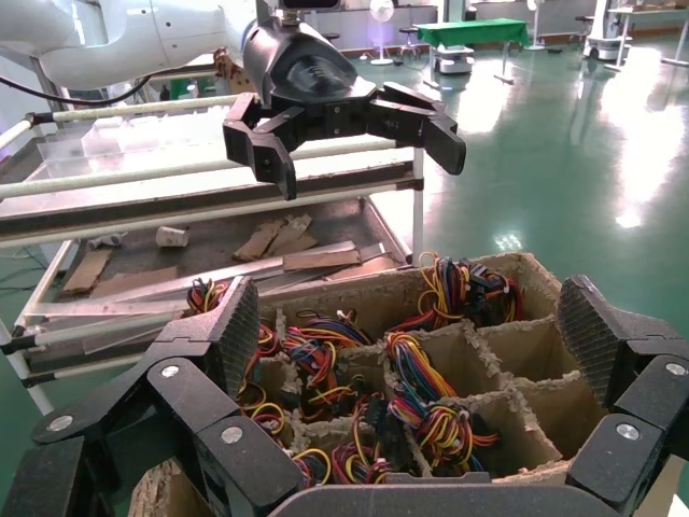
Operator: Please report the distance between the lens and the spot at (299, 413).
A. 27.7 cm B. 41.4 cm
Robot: B
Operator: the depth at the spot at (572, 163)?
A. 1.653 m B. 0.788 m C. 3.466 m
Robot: C
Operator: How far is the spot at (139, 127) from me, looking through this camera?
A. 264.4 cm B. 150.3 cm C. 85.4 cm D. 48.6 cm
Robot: B
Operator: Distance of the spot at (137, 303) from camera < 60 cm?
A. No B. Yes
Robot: A
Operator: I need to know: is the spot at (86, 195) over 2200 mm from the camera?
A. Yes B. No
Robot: B
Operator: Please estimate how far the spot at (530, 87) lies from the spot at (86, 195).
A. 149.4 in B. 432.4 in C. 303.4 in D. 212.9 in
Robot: D
